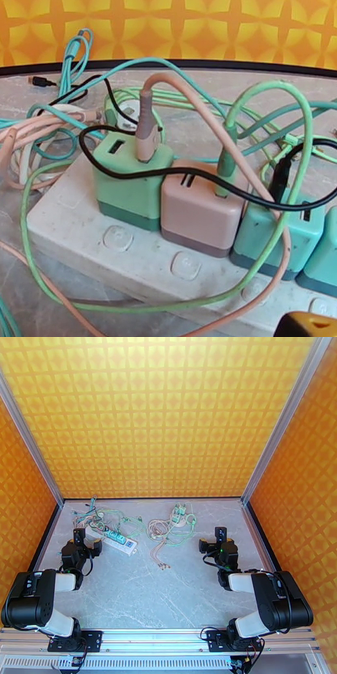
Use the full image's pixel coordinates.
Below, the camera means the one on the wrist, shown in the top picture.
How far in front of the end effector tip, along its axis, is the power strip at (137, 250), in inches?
around 3.3 inches

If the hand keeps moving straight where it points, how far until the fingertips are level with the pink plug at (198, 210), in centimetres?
around 6.9 centimetres

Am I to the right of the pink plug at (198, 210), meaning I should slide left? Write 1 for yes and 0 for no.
0

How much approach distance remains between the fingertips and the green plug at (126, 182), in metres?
around 0.090 metres

